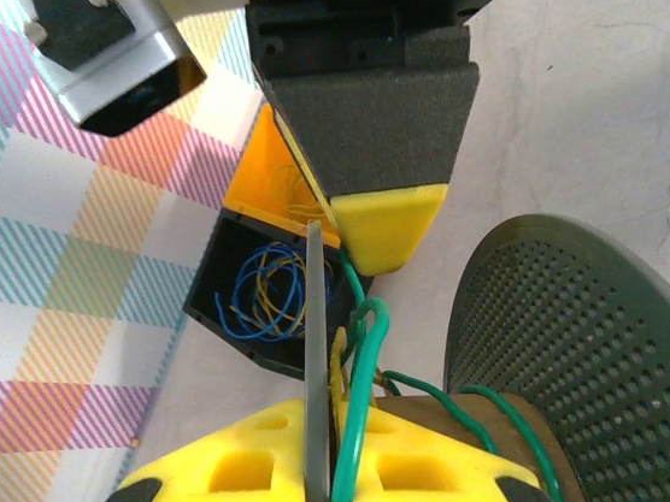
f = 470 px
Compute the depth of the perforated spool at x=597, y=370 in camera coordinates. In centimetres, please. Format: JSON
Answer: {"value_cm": 10.5}
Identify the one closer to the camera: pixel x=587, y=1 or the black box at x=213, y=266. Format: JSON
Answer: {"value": "pixel x=587, y=1"}
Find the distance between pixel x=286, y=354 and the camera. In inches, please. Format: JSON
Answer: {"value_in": 17.6}
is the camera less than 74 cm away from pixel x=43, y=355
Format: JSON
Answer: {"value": true}
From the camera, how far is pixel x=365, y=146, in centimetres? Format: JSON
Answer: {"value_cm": 13.1}
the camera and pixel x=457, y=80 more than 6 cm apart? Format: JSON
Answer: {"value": true}
